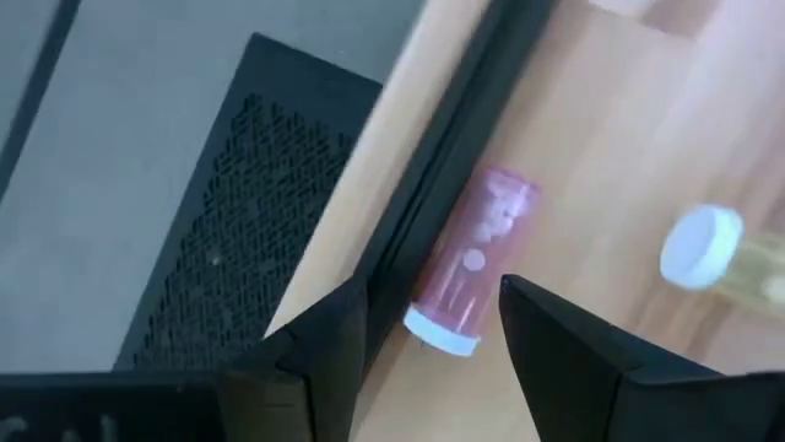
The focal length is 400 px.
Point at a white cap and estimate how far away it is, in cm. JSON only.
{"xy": [704, 237], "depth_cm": 11.9}
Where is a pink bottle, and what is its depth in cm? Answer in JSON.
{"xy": [450, 306], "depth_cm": 15.4}
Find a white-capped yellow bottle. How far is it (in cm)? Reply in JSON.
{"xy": [720, 259], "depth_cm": 11.7}
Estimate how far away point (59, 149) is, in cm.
132.8
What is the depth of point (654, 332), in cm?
14.0
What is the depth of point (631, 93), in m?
0.142
